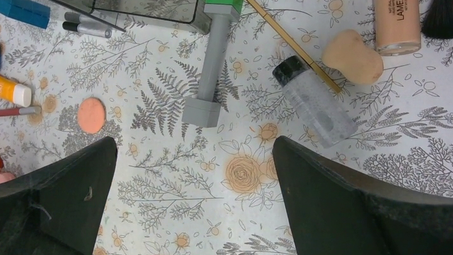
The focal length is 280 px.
Operator: sideways offset the orange sunscreen tube @ 9,91 vs gripper
Use millimeters.
Robot: 316 millimetres left
Operator: Along the approach vector, what's the offset from the TCP to the orange sunscreen tube @ 9,91 in millimeters?
Robot: about 239 millimetres
